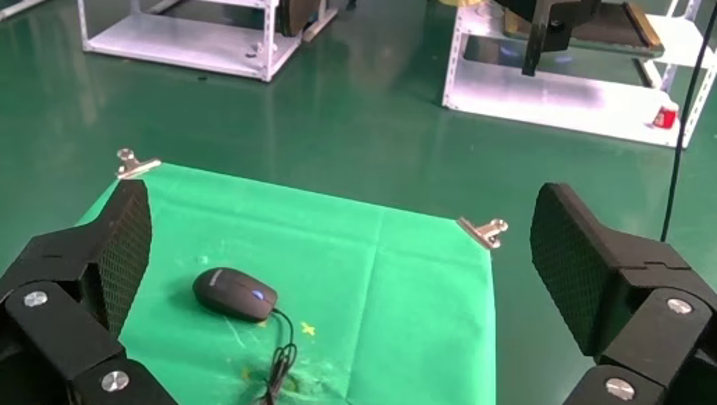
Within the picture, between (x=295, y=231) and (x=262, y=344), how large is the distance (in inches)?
8.09

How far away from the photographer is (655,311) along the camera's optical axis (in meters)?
0.107

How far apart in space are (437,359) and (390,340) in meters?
0.058

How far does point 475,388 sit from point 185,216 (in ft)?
1.501

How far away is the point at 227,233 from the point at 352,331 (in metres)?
0.239

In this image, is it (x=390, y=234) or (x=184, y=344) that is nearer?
(x=184, y=344)

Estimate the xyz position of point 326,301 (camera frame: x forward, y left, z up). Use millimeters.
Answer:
(772, 42, -124)

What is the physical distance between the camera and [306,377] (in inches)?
26.62

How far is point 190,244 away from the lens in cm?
82.2

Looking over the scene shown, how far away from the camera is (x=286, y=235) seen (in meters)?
0.858

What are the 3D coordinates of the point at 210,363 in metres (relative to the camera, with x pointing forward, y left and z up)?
(0.675, 0.165, -0.179)

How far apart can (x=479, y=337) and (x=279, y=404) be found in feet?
0.841

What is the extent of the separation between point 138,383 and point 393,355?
2.138 ft

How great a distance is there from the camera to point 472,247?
885 millimetres

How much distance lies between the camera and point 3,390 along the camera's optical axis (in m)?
0.098

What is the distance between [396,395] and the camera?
674 millimetres

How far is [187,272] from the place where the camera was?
0.780 meters

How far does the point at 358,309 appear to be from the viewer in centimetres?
76.7

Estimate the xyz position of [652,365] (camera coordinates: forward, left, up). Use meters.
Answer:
(0.095, -0.043, -0.024)
